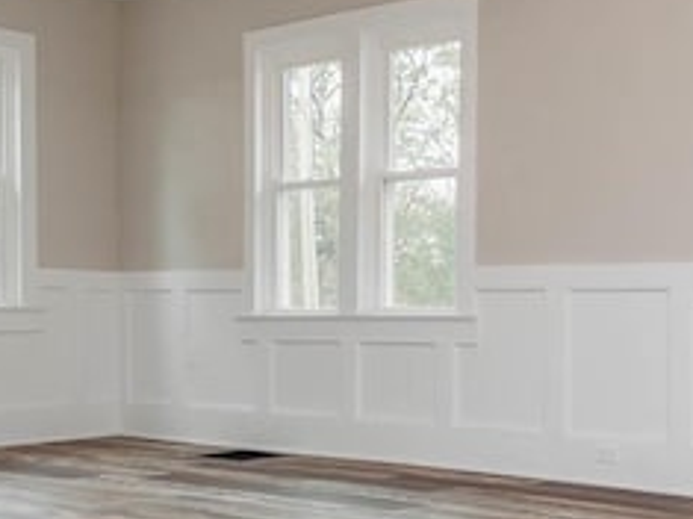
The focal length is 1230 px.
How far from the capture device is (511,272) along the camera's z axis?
5606mm

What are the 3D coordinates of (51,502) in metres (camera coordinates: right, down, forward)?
(-1.14, 0.96, 5.02)

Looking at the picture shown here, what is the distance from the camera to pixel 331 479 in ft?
18.1

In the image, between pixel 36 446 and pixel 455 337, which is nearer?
pixel 455 337

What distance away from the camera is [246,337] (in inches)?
271

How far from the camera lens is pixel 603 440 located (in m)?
5.21

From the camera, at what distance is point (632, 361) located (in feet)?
16.8

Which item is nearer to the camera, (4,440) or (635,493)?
(635,493)

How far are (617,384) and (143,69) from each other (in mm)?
3727

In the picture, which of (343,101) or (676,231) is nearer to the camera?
(676,231)

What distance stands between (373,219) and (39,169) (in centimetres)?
212

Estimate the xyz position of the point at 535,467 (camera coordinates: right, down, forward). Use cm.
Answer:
(85, 94, 544)

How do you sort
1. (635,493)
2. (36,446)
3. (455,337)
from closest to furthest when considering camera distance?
(635,493) < (455,337) < (36,446)

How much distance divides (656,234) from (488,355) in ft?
3.46

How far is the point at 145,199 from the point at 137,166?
8.2 inches

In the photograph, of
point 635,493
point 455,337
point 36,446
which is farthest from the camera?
point 36,446

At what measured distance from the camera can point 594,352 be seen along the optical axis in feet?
17.3

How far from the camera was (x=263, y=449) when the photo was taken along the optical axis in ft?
21.9

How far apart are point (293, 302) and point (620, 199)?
2190 mm

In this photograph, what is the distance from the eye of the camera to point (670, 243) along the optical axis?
16.5ft

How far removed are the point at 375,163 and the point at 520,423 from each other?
1591mm

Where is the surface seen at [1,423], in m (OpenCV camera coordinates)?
(-1.87, 0.91, 7.10)

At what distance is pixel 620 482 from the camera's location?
5.10 m
